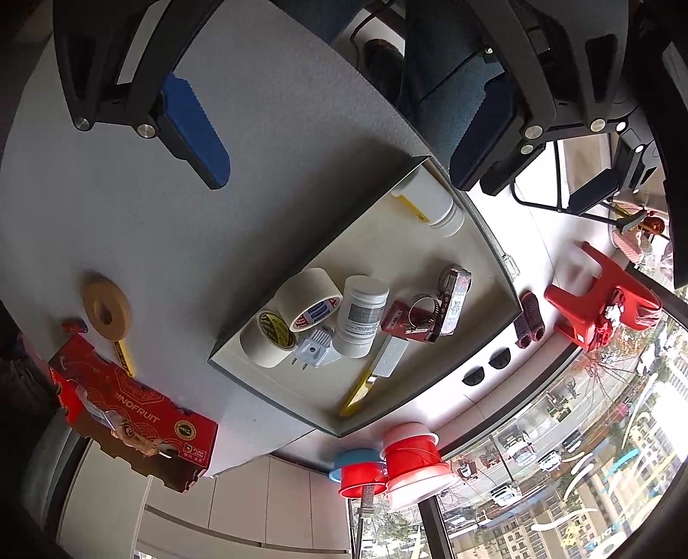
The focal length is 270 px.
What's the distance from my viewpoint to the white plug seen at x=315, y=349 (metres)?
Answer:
0.245
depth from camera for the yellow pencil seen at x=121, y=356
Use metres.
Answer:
0.266
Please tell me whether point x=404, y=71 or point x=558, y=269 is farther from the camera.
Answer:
point x=558, y=269
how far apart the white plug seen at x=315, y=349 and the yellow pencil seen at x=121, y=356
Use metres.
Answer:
0.293
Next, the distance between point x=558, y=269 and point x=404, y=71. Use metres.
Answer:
1.167
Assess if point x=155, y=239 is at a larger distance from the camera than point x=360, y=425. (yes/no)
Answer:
no
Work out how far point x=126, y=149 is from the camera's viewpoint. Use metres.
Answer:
0.183
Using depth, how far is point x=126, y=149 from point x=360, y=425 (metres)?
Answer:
0.421
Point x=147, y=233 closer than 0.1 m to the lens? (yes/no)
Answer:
no
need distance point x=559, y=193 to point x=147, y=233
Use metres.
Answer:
0.973
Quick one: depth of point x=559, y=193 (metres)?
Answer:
0.592
